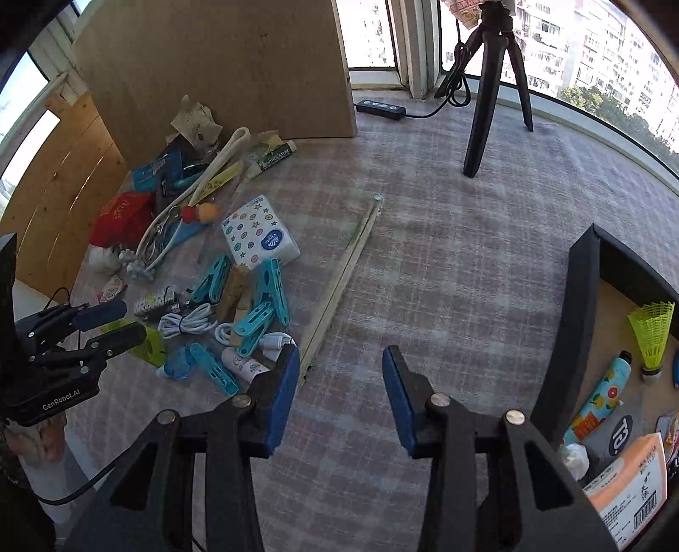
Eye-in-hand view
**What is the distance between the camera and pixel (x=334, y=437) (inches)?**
About 6.7 in

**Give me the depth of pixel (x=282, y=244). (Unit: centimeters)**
About 21.1 cm

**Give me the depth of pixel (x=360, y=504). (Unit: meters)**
About 0.145 m

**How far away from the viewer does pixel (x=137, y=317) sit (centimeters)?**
About 25.4 cm

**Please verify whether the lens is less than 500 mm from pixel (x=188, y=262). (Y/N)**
Y

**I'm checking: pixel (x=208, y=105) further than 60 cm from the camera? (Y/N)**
N

